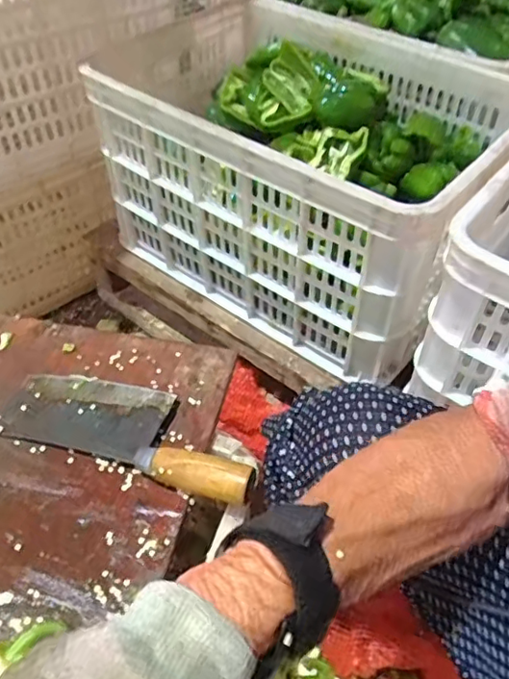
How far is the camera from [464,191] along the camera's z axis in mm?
560

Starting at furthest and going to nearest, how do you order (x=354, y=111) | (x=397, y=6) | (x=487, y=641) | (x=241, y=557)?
(x=397, y=6), (x=354, y=111), (x=487, y=641), (x=241, y=557)

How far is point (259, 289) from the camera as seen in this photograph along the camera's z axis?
0.780 metres

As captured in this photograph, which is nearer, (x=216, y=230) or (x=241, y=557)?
(x=241, y=557)

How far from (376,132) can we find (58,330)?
534 mm

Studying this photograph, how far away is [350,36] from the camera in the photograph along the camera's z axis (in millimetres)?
875

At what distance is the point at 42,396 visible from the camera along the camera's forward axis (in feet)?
1.793

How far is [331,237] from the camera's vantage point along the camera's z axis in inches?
24.82

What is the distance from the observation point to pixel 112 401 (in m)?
0.535

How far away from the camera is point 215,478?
0.451m

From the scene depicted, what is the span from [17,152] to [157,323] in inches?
13.54

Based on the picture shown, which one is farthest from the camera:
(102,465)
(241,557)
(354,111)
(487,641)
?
(354,111)

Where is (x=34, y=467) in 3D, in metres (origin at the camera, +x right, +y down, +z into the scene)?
(-0.189, 0.110, 0.497)

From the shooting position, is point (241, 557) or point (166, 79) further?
point (166, 79)

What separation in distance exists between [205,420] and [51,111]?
22.79 inches

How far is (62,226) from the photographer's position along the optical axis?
998 mm

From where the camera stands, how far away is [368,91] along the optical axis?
770 millimetres

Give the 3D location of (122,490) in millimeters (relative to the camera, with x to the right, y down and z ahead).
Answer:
(-110, 126, 482)

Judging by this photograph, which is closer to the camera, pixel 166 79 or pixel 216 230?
pixel 216 230

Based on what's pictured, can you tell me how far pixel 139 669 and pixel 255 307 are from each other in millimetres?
631

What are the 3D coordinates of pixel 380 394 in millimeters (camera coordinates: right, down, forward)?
(83, 36, 377)

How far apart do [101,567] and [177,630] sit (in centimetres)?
24.8

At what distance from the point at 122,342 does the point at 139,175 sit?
312mm
